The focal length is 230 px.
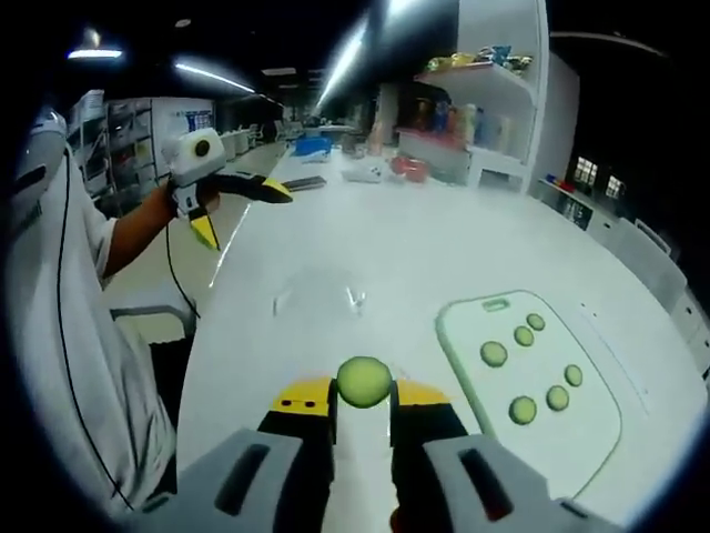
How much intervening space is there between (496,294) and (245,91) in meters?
7.350

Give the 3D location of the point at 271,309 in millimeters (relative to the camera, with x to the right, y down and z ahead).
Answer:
(-112, 49, 254)

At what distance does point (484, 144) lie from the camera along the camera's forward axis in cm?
94.2

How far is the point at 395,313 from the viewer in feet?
0.869

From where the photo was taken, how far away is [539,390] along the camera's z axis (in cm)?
16.8

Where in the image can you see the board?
(588,444)

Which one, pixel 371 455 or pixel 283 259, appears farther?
pixel 283 259

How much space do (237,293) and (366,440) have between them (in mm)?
228

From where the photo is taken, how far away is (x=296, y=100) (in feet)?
16.715

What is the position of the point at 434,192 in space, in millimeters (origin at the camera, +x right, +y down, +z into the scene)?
(206, -228, 674)

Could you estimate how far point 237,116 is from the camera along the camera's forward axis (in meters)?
4.848

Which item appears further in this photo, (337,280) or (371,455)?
(337,280)

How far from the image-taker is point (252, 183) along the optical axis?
26.2cm

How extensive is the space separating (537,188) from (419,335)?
2793 millimetres

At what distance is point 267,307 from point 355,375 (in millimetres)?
180

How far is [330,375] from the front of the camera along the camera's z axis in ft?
0.636

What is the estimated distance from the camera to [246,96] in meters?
4.570

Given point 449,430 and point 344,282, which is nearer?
point 449,430
